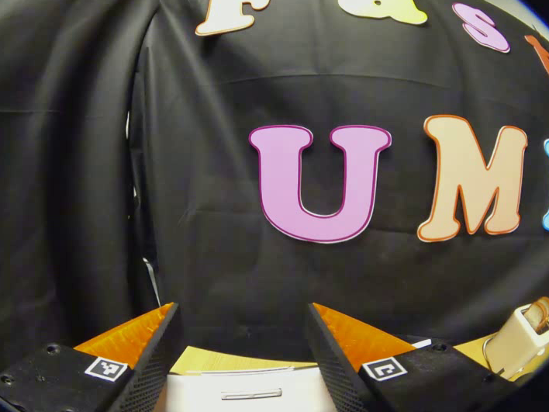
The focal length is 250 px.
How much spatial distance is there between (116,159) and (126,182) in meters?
0.07

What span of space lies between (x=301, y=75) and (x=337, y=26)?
18.2 cm

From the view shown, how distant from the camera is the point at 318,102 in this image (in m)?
0.48

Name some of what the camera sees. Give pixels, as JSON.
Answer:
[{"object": "toaster", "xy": [521, 340]}]

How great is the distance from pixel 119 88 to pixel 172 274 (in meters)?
0.56

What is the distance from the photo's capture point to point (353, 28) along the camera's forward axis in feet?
1.34

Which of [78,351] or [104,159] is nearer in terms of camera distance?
[78,351]

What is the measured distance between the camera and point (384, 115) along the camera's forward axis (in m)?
0.44

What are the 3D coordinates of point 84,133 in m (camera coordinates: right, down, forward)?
(-0.395, -0.173, 0.390)

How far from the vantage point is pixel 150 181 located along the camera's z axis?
21.59 inches

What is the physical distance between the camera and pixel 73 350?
5.8 cm

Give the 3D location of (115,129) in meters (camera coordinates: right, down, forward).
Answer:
(-0.363, -0.200, 0.461)

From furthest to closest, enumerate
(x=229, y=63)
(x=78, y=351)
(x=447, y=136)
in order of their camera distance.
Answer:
(x=229, y=63), (x=447, y=136), (x=78, y=351)

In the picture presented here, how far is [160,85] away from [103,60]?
178mm

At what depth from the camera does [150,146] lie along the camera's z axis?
0.53 m

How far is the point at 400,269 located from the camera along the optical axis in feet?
1.62

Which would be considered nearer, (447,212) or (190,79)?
(447,212)

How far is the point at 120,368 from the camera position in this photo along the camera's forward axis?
2.29 inches
